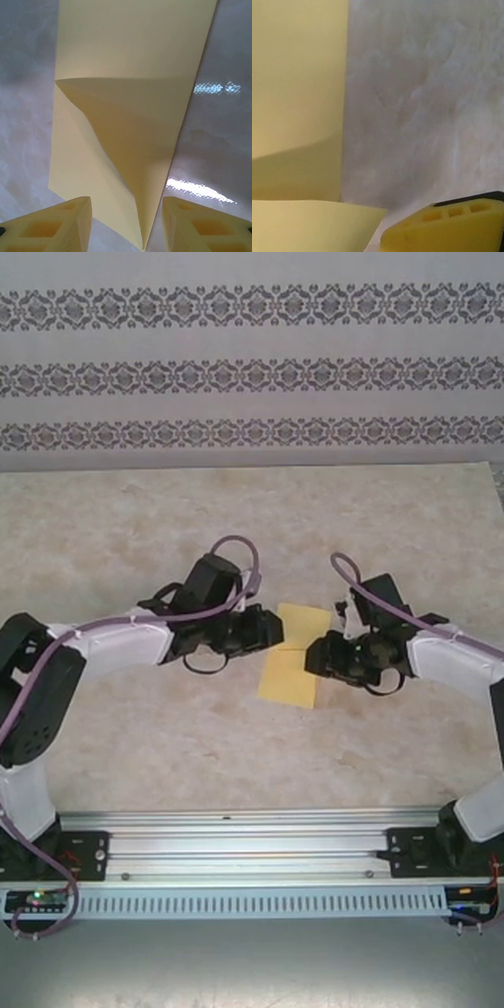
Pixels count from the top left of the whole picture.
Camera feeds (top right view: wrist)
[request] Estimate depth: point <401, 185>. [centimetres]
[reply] 24.2
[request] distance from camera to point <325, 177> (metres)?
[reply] 0.186
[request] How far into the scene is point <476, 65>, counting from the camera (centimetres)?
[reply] 32.8
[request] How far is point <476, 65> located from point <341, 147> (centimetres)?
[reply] 18.0
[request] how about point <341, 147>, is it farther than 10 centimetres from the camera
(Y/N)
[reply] Y
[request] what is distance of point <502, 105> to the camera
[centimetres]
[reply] 38.2
